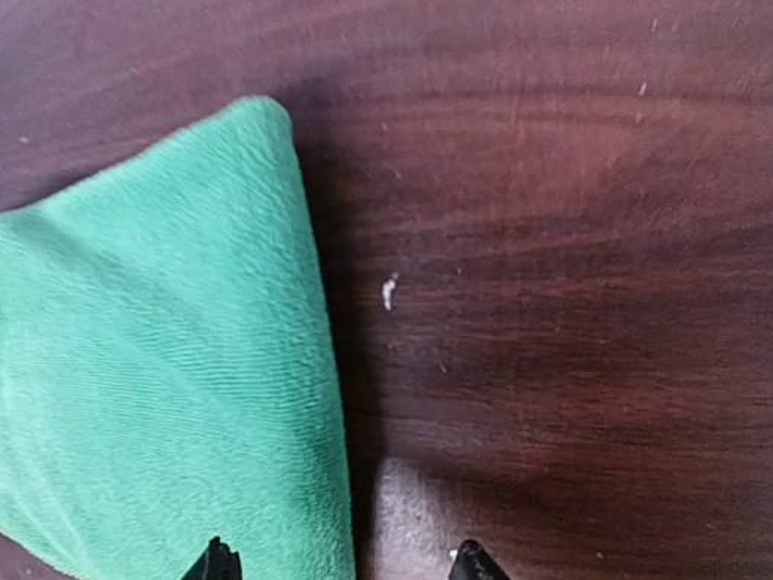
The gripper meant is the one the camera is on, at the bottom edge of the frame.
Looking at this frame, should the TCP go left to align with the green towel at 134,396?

Yes

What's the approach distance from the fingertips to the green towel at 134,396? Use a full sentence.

The along-axis distance from the fingertips to the green towel at 134,396 works out to 5.2 cm.

